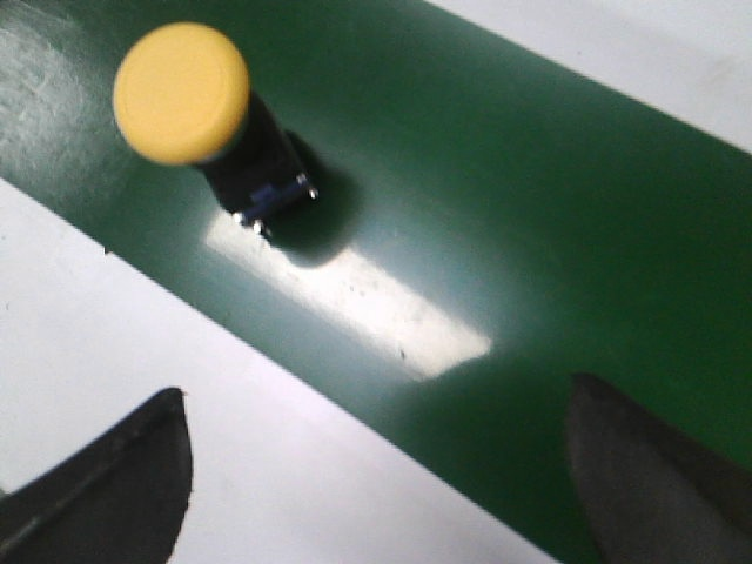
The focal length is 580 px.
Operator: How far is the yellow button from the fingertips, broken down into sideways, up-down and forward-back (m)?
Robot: left by 0.048 metres, then up by 0.061 metres, then forward by 0.044 metres
